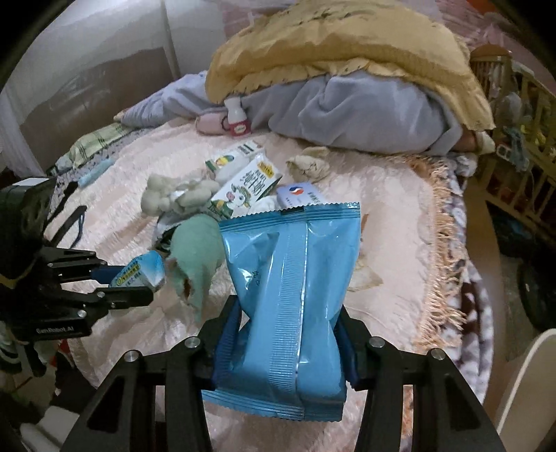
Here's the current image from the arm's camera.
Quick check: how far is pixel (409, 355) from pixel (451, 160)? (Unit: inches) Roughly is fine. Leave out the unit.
14

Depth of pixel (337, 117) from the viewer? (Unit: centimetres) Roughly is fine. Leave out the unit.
26

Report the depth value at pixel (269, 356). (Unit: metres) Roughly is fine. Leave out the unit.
0.07

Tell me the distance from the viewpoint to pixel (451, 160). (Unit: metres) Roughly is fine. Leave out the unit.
0.25

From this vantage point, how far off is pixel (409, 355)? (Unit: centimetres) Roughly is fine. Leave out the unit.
7

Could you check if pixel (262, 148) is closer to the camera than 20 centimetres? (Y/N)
N.

